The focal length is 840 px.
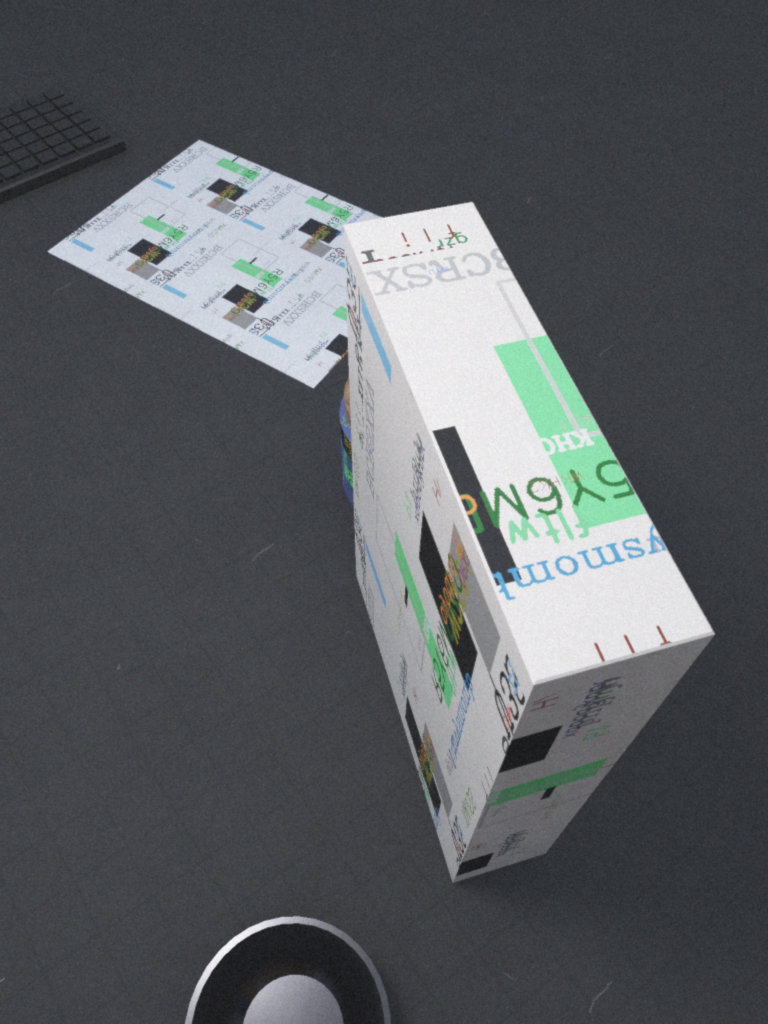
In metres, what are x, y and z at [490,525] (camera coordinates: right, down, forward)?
(0.033, 0.004, 0.255)

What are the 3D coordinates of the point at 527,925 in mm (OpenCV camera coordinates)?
(78, 224, 452)

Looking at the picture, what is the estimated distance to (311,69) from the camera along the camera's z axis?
93.3 centimetres

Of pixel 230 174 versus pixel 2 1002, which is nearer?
pixel 2 1002

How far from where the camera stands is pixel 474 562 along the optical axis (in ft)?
0.85

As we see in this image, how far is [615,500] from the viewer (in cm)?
26.1

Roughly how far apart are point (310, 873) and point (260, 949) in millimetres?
49

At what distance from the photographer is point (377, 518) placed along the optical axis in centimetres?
42.5

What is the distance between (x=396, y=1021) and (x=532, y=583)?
0.30m

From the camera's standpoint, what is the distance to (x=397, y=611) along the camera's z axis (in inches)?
16.98

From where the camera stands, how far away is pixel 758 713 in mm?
520

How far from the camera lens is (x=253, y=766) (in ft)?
1.64

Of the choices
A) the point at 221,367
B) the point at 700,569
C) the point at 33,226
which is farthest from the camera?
the point at 33,226

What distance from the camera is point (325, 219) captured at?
0.79 meters

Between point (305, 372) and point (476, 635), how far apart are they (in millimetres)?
438

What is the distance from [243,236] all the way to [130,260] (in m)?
0.10

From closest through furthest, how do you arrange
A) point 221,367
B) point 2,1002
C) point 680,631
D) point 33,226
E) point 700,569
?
1. point 680,631
2. point 2,1002
3. point 700,569
4. point 221,367
5. point 33,226

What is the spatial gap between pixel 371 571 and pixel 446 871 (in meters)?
0.17

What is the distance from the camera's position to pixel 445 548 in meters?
0.29

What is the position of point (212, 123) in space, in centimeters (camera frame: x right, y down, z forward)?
(-17.9, -40.5, 87.2)

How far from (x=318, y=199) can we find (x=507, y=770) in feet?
2.13

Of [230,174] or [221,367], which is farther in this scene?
[230,174]
